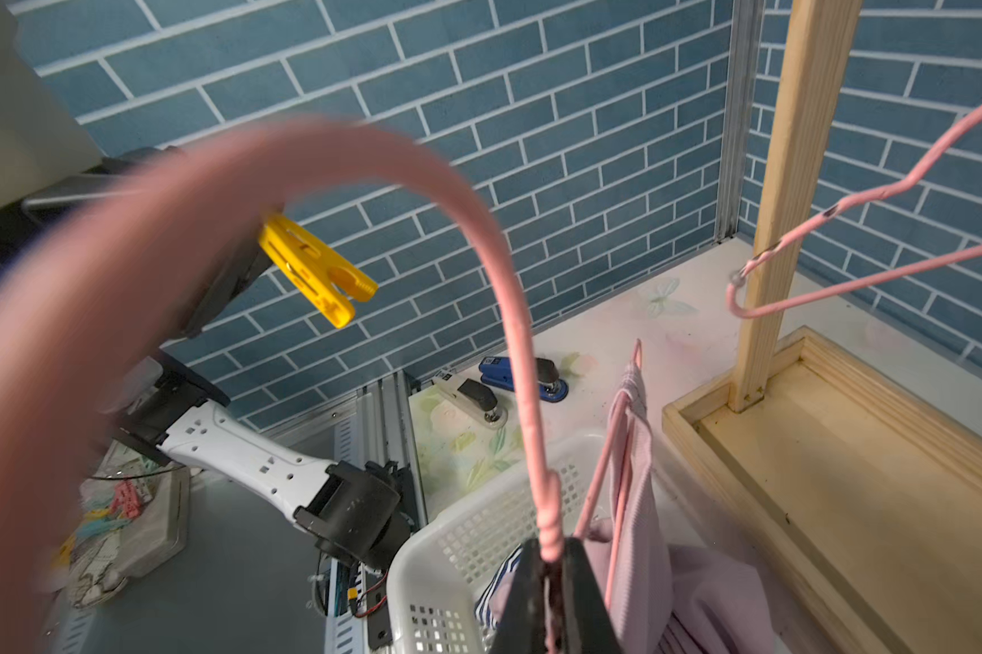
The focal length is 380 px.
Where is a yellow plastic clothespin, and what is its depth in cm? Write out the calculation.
Pixel: (318, 271)
Edge pixels: (295, 285), (328, 247)
Span in pixels = sqrt((328 - 295)^2 + (285 - 247)^2) = 50 px
Physical span: about 2.0 cm
Depth = focal length * physical span / span in pixels = 380 * 2.0 / 50 = 15.2 cm
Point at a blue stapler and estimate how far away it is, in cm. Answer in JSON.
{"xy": [495, 370], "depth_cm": 61.5}
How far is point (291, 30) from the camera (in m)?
0.42
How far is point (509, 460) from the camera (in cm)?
54.2
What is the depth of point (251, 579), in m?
0.50
